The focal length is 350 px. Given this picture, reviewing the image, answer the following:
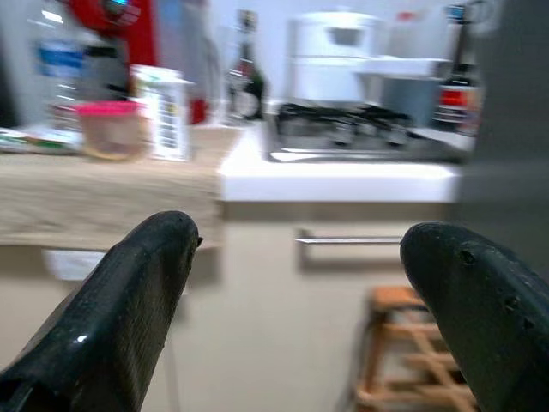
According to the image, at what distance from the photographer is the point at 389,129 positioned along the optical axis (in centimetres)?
58.8

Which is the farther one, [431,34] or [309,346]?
[431,34]

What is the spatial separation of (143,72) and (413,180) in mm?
369

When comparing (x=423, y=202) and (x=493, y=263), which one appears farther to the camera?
(x=423, y=202)

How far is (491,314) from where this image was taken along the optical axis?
0.221ft

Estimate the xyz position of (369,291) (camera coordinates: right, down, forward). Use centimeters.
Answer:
(13.8, 12.5, 49.0)

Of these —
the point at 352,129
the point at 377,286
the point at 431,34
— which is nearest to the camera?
the point at 377,286

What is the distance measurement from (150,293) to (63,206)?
0.396 metres

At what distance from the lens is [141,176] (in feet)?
1.300

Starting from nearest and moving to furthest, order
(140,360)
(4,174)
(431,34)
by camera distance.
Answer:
(140,360)
(4,174)
(431,34)

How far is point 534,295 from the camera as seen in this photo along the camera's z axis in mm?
61

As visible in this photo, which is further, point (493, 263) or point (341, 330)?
point (341, 330)

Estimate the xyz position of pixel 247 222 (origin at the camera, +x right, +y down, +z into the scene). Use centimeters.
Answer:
(-3.3, 2.5, 45.1)

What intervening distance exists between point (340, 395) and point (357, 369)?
61mm

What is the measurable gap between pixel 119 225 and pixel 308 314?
289 mm

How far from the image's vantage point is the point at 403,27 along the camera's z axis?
31.79 inches

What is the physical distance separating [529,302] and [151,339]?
0.073 m

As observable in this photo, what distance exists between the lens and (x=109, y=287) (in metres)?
0.061

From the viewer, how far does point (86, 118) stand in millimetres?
407

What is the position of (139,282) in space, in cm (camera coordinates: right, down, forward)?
(-2.5, 1.5, 6.5)

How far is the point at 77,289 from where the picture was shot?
0.062m

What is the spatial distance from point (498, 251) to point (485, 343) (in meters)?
0.019

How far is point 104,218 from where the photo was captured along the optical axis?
1.323 feet
